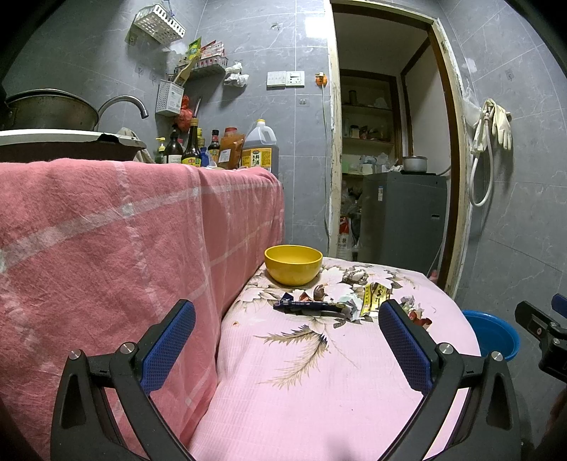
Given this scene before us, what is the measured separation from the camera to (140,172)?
13.3cm

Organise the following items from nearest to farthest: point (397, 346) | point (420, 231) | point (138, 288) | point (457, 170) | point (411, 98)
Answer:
point (397, 346) → point (138, 288) → point (457, 170) → point (420, 231) → point (411, 98)

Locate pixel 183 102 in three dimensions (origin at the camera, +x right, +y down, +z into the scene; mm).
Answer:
(-474, -640, 793)

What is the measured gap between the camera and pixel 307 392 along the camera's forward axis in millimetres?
205

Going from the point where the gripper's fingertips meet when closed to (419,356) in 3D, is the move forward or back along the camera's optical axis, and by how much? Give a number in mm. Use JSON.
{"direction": "back", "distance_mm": 69}

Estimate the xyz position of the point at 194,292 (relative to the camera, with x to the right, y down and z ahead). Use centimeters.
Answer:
(-9.6, 5.6, 21.2)

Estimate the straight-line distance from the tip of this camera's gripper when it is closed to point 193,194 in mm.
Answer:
151

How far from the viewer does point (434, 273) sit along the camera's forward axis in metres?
1.221

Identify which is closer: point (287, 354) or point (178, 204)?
point (178, 204)

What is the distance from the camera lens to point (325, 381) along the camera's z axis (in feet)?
0.722

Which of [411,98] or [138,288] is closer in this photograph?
[138,288]

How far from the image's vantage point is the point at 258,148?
739mm

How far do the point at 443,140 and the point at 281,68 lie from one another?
3.957 feet

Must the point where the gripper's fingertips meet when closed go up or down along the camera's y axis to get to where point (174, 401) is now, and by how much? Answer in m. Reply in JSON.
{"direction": "down", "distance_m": 0.107}

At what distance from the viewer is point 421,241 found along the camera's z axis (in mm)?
1229

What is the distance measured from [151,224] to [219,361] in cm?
21.7

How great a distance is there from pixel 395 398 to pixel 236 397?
0.185m

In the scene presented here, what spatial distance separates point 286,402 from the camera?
0.191m

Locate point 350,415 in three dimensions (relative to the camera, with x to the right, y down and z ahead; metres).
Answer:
(0.070, 0.187, 0.167)

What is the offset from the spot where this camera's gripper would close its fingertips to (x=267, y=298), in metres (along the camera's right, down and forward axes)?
(-0.034, 0.078, 0.275)

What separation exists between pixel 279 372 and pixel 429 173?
146.2 cm

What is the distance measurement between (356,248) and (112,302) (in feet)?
6.193

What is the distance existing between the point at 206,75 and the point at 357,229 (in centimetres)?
161.7

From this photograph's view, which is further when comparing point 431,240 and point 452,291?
point 431,240

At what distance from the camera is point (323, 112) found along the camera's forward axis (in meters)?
0.819

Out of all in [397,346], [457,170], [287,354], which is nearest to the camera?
[397,346]

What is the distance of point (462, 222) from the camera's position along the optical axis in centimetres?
83.8
